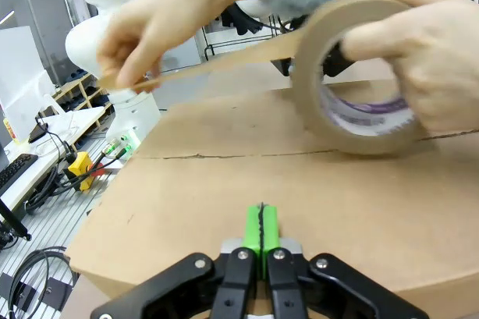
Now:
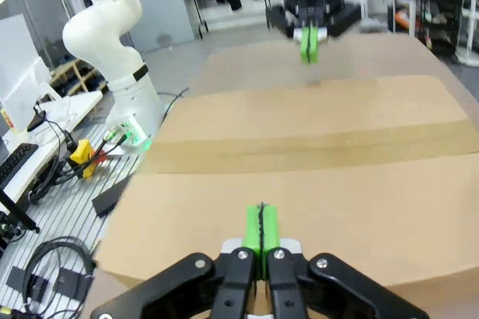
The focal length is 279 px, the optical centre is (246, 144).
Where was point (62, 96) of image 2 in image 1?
[66, 111]
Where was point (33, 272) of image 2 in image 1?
[22, 280]
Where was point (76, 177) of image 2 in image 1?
[73, 189]
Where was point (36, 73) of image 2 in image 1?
[40, 85]
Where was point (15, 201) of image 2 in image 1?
[10, 209]
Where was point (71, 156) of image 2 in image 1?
[69, 167]
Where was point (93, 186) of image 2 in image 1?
[89, 198]
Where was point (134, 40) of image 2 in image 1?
hidden
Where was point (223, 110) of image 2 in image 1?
[219, 113]
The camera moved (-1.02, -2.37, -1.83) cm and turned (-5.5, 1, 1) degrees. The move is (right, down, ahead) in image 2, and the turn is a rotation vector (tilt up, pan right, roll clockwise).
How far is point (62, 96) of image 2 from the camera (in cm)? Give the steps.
In image 1: (66, 111)
Lens distortion: too large to triangulate
Estimated depth ≈ 236.4 cm
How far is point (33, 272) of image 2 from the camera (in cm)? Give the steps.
In image 1: (22, 280)
Lens distortion: too large to triangulate
Estimated depth ≈ 45.6 cm
